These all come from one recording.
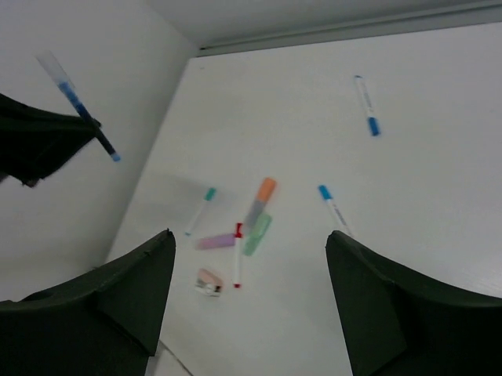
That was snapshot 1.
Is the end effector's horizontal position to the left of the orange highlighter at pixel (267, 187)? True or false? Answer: true
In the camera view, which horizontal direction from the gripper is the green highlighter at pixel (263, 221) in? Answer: right
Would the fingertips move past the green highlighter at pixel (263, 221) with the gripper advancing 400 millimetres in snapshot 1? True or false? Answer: true
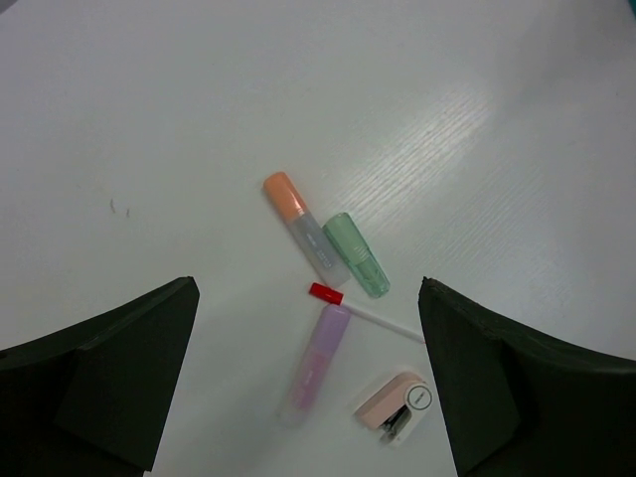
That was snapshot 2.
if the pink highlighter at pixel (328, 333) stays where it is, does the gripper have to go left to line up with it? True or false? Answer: false
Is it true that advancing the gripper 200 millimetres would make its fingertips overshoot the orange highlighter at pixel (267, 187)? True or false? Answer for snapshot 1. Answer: false
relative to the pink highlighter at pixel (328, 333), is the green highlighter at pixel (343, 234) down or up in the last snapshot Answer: up
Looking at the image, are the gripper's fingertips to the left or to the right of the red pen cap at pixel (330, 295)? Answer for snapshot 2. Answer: left
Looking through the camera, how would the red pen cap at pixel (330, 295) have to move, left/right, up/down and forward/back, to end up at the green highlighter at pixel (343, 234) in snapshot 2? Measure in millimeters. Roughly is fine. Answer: 12 millimetres to the right, then 56 millimetres up, then 4 millimetres back
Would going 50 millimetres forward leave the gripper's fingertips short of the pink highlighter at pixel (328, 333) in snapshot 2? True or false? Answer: true
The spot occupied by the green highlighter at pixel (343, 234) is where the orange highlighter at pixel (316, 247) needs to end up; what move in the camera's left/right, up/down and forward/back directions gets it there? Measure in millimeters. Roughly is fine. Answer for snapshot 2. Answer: 24 millimetres to the right, then 13 millimetres up, then 1 millimetre back
